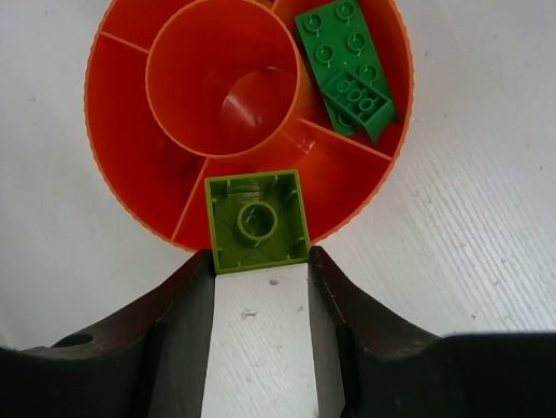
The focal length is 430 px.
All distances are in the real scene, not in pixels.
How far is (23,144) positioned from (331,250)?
0.238m

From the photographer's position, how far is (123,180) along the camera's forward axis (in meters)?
0.205

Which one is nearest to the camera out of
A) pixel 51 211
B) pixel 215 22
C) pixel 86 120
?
pixel 215 22

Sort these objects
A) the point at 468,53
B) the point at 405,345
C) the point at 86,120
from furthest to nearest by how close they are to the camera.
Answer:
the point at 468,53 → the point at 86,120 → the point at 405,345

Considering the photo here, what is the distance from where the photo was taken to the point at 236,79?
25.0 centimetres

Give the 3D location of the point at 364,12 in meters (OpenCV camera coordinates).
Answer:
(0.040, -0.092, 0.197)

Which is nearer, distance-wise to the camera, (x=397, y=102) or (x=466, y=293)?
(x=397, y=102)

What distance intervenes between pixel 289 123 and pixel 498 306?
186 mm

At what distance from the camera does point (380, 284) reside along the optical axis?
27.0 cm

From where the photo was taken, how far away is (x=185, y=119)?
19.3cm

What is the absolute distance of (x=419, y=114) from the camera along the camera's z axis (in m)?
0.261

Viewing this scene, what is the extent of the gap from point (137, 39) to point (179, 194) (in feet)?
0.271

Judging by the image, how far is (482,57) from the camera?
0.253 meters

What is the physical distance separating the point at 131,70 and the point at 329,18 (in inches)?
4.00

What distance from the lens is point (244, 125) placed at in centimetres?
26.0

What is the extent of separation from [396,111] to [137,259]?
20.5cm

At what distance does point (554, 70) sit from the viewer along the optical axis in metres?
0.247

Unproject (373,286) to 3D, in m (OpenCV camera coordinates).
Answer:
(0.061, 0.049, 0.271)

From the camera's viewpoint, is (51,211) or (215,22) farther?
(51,211)

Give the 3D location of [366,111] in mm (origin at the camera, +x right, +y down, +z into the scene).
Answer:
(38, -42, 181)

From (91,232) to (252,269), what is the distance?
211mm

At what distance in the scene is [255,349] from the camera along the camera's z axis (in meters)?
0.287

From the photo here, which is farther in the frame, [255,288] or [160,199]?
[255,288]
